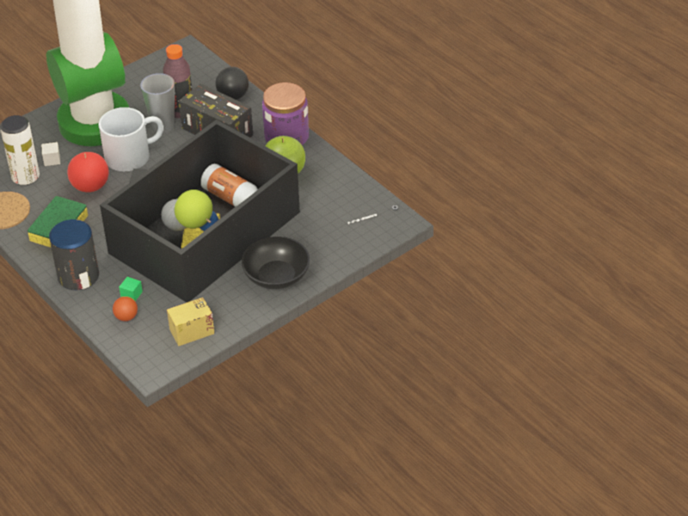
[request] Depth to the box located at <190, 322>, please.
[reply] 8.9 ft.
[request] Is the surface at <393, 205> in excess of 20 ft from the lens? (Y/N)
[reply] N.
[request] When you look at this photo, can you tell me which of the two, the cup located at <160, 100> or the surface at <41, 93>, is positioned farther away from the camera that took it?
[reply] The surface at <41, 93>.
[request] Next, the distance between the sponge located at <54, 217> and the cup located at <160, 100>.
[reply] 1.1 ft.
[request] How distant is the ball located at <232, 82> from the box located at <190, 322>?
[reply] 2.1 ft.
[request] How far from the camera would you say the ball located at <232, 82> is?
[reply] 10.4 ft.
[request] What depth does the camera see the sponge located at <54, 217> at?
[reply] 9.6 ft.
